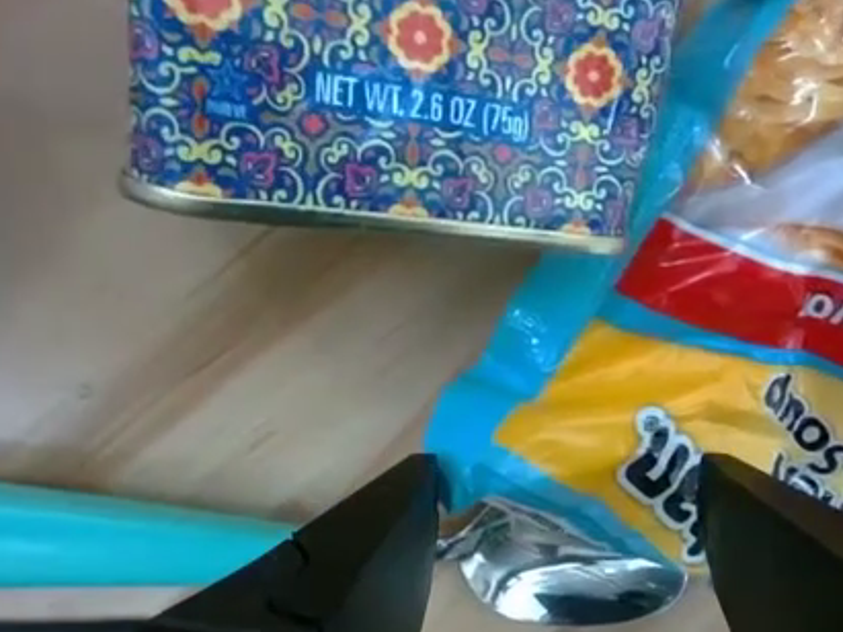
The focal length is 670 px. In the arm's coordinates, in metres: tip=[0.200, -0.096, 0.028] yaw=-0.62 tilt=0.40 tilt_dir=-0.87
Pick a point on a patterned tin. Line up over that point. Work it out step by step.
Patterned tin: at (396, 91)
Where the gripper would land: (574, 479)
Error right in the image ≈ -0.025 m
Error up in the image ≈ 0.059 m
Image right, in the arm's axes = (cos(yaw), sin(yaw)) = (cos(-0.62), sin(-0.62)) = (0.814, -0.581)
Image up, in the arm's axes = (-sin(yaw), cos(yaw)) = (0.581, 0.814)
Move = error right × image right + error up × image up = -0.025 × (0.814, -0.581) + 0.059 × (0.581, 0.814) = (0.014, 0.063) m
Target = tip + move = (0.200, -0.096) + (0.014, 0.063) = (0.214, -0.033) m
Length of the move = √(0.014² + 0.063²) = 0.065 m
Lined up to begin with (within 0.02 m)? 0.065 ≥ 0.02, so no
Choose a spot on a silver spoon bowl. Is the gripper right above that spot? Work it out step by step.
Silver spoon bowl: at (556, 583)
Where the gripper would land: (574, 479)
Error right in the image ≈ 0.008 m (as if seen from straight overhead; perspective puts the point's pixel left of the landing spot)
Error up in the image ≈ -0.044 m
Image right, in the arm's axes = (cos(yaw), sin(yaw)) = (cos(-0.62), sin(-0.62)) = (0.814, -0.581)
Image up, in the arm's axes = (-sin(yaw), cos(yaw)) = (0.581, 0.814)
Move = error right × image right + error up × image up = 0.008 × (0.814, -0.581) + (-0.044) × (0.581, 0.814) = (-0.019, -0.040) m
Target = tip + move = (0.200, -0.096) + (-0.019, -0.040) = (0.181, -0.136) m
Length of the move = √((-0.019)² + (-0.040)²) = 0.044 m
Lined up (within 0.02 m)? 0.044 ≥ 0.02, so no
